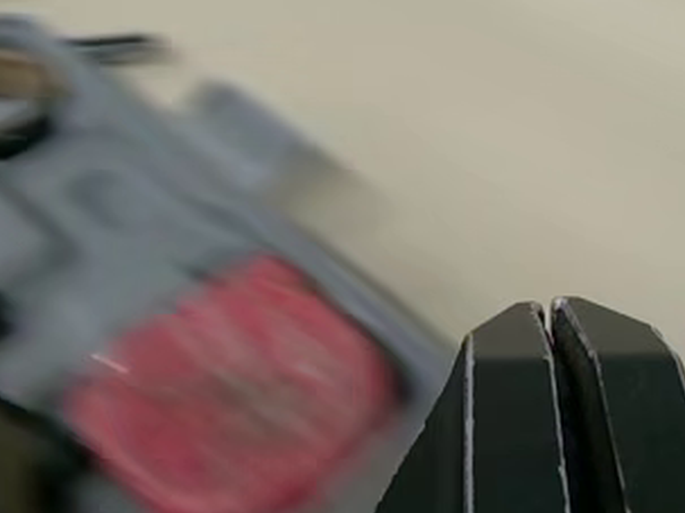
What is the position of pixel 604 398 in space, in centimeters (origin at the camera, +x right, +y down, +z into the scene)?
(2.1, 1.1, 6.8)

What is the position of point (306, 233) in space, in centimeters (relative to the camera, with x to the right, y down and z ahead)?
(-0.8, -0.6, 22.1)

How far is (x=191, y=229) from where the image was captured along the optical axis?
22.4 cm

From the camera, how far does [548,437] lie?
0.066 metres

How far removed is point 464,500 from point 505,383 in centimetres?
1.3

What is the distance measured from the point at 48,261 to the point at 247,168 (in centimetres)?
5.4

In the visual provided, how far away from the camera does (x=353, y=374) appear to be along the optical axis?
18.8 centimetres

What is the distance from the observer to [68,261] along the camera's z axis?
0.717ft

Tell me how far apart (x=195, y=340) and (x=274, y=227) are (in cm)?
3.9

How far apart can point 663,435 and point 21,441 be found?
14.7cm

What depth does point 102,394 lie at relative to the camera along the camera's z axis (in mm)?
188

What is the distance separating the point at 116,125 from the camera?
247mm

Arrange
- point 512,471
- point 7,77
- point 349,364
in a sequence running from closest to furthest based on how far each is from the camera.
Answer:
point 512,471 < point 349,364 < point 7,77

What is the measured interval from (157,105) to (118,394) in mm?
106

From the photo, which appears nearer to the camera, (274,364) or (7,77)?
(274,364)

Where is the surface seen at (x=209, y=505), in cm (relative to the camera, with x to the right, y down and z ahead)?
(-2.5, 4.8, 17.4)

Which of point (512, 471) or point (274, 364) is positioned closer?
point (512, 471)

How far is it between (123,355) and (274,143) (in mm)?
78

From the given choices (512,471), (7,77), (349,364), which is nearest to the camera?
(512,471)

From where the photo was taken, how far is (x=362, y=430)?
18.3cm

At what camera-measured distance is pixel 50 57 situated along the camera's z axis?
26.4 cm

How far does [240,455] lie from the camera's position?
0.588ft
